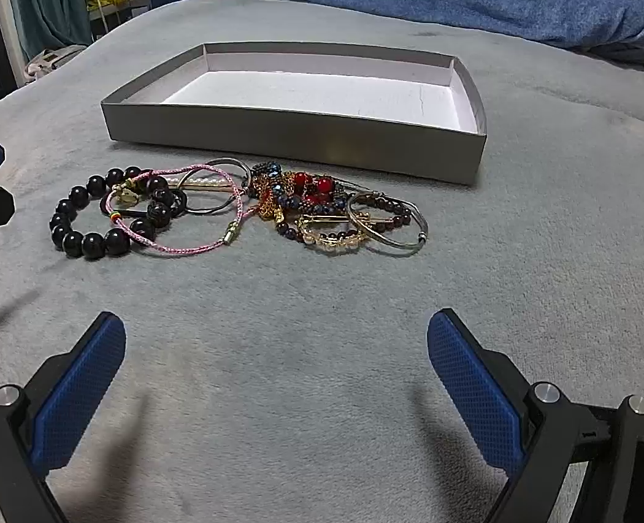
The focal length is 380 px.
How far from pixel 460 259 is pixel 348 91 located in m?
0.228

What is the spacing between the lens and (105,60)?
0.479m

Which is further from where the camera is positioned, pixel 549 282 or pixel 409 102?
pixel 409 102

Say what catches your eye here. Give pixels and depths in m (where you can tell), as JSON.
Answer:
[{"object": "pink cord bracelet", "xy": [192, 247]}, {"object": "black bead bracelet", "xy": [80, 241]}, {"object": "shallow grey box", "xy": [475, 135], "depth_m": 0.205}]

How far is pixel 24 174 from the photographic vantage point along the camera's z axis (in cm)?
24.7

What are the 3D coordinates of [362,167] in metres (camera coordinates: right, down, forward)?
(0.027, -0.061, 0.240)

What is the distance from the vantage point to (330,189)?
0.211m

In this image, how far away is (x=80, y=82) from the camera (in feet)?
1.335

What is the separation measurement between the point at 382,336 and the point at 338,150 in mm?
131

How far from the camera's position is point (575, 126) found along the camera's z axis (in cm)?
31.5

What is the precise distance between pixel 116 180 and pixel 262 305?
143 mm

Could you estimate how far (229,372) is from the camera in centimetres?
14.0

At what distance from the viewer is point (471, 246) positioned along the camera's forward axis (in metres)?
0.192

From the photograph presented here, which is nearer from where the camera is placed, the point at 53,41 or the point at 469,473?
the point at 469,473

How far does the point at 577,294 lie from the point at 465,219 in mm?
80

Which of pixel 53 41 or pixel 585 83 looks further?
pixel 53 41

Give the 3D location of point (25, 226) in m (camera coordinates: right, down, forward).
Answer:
(-0.199, -0.017, 0.197)

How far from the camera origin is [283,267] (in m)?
0.182
